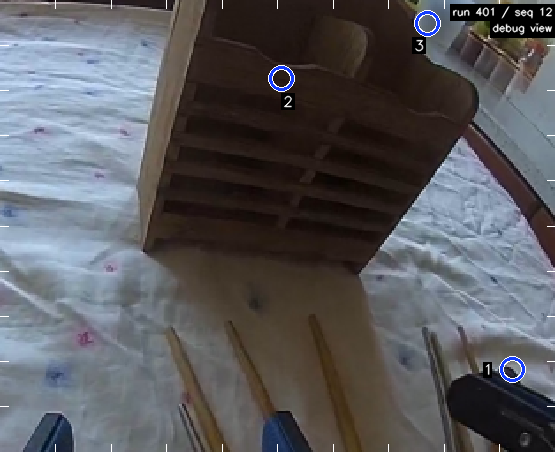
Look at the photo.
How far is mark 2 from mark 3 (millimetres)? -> roughly 995 millimeters
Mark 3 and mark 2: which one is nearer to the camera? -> mark 2
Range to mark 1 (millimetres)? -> roughly 291 millimeters
